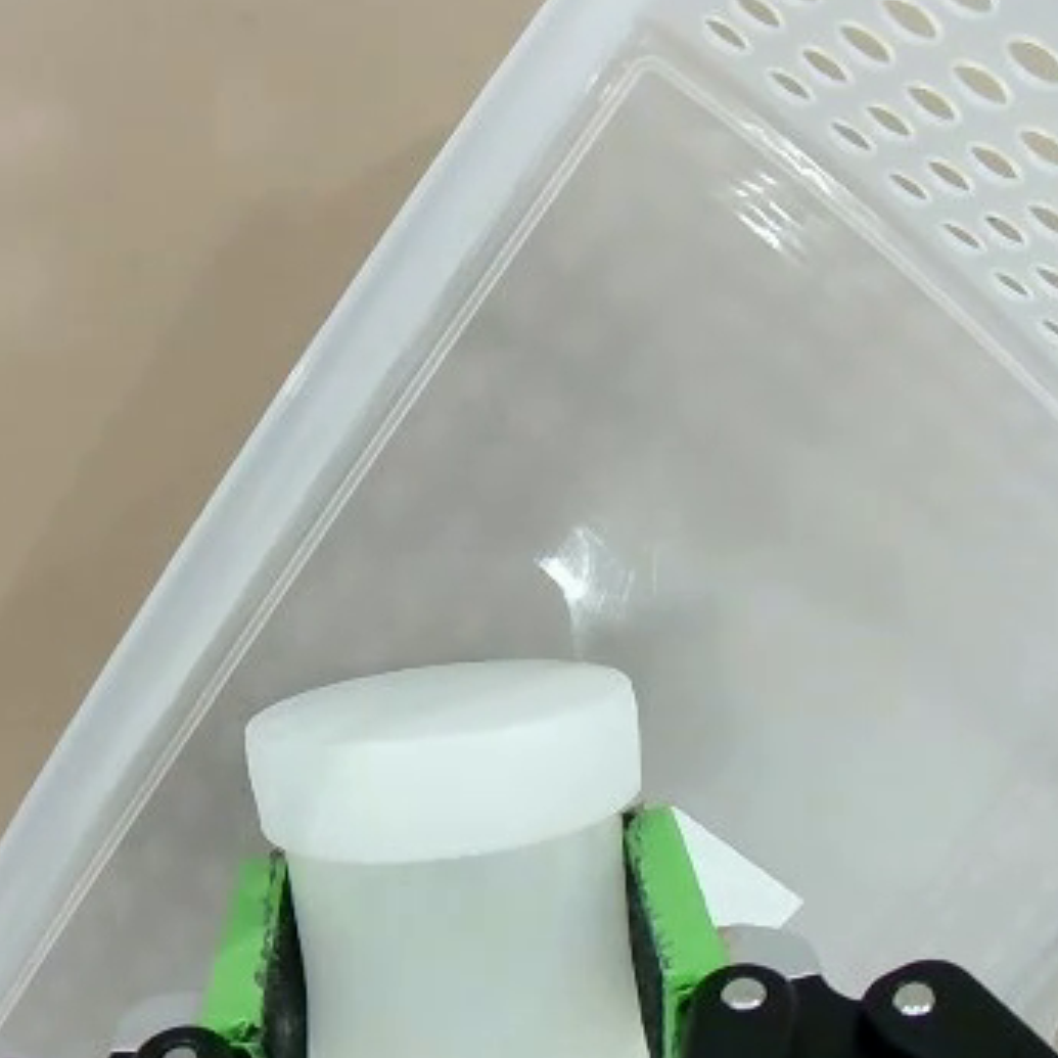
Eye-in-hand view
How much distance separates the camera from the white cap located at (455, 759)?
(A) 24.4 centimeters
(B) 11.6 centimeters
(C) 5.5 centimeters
B

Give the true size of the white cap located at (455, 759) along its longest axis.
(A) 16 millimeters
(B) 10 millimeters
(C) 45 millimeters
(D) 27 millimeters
C

